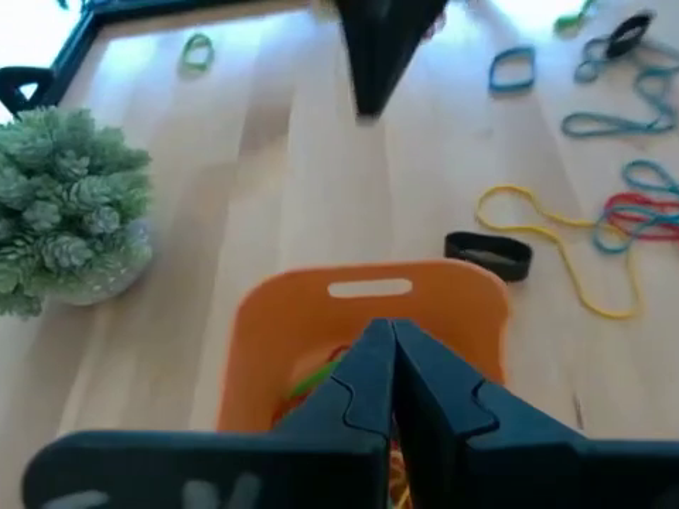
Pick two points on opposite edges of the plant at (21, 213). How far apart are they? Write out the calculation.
Physical size ≈ 13.1 cm
Edge pixels: (21, 113), (21, 316)
Size in the image = 316 − 113 = 203 px
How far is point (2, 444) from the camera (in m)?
0.306
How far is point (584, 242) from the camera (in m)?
0.326
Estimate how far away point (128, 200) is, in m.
0.301
